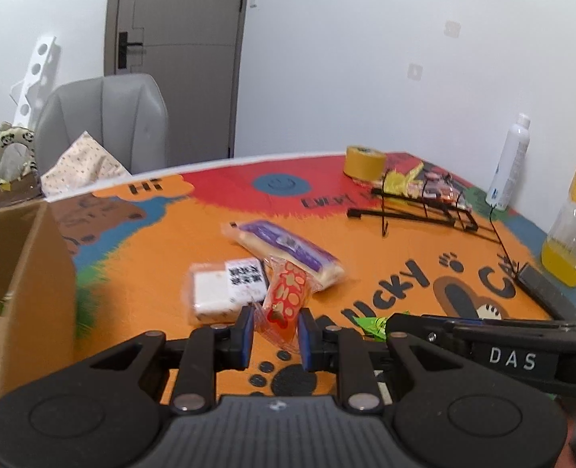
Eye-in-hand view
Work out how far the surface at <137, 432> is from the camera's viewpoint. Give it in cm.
4 cm.

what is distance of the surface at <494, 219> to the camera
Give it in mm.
527 mm.

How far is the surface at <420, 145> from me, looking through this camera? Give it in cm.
87 cm.

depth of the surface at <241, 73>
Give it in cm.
177 cm.

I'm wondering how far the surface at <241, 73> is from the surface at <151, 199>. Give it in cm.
170 cm.

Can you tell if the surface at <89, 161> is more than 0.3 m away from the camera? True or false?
True.

